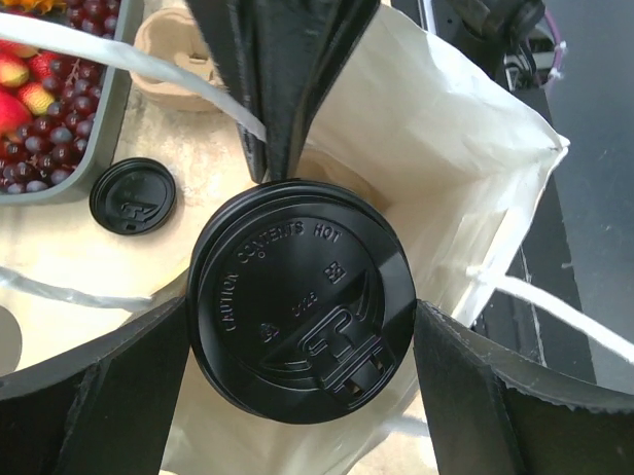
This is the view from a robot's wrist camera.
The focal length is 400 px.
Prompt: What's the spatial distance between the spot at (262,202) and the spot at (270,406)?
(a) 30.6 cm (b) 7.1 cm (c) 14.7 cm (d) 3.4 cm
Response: b

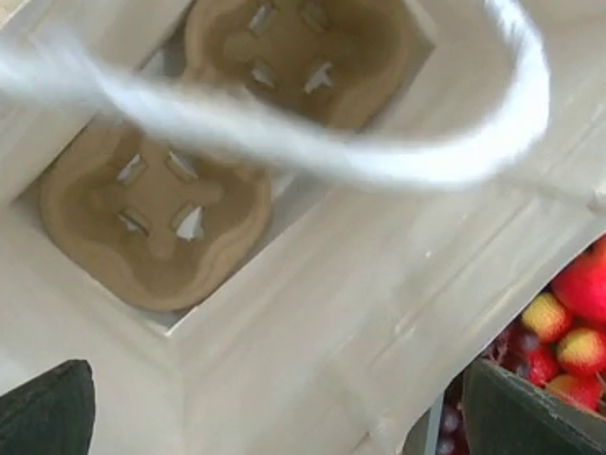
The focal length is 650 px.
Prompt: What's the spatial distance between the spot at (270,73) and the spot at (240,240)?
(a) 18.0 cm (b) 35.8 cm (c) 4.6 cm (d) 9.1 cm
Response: d

